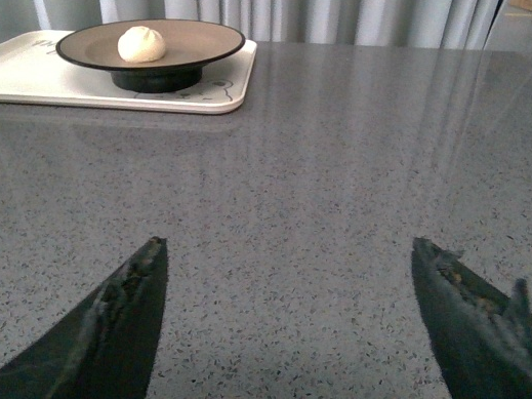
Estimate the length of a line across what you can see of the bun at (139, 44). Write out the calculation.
Real span ≈ 5.7 cm
Edges: (118, 44), (165, 44)
Span in pixels = 165 − 118 = 47 px
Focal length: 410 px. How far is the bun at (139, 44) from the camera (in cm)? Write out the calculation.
Distance = focal length × real span / span in pixels = 410 × 5.7 / 47 = 49.7 cm
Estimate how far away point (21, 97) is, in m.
0.45
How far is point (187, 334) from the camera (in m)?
0.21
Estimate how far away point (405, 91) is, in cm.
51.7
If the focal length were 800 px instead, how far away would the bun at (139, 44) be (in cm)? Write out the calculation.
Distance = focal length × real span / span in pixels = 800 × 5.7 / 47 = 97.0 cm
